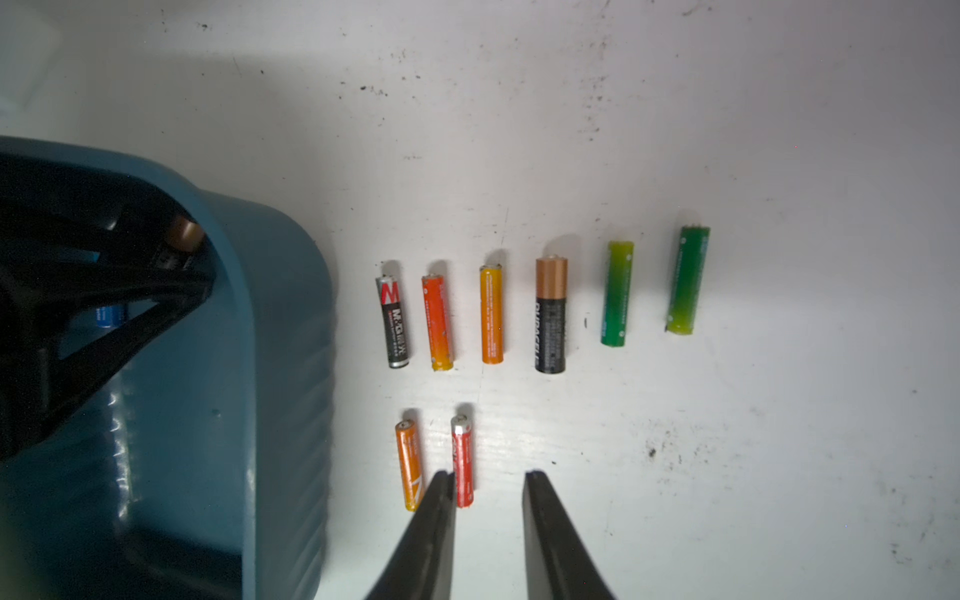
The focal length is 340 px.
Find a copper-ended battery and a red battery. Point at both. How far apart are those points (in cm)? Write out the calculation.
Copper-ended battery: pixel (184, 233), depth ~ 16.5 cm
Red battery: pixel (461, 459), depth ~ 16.6 cm
Gap across the image ~ 17.1 cm
Depth gap = 16.6 - 16.5 = 0.1 cm
Total distance = sqrt(gap across the image**2 + depth gap**2) = sqrt(17.1**2 + 0.1**2) = 17.1 cm
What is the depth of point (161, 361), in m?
0.191
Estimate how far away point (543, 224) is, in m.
0.153
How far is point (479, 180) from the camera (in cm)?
15.4
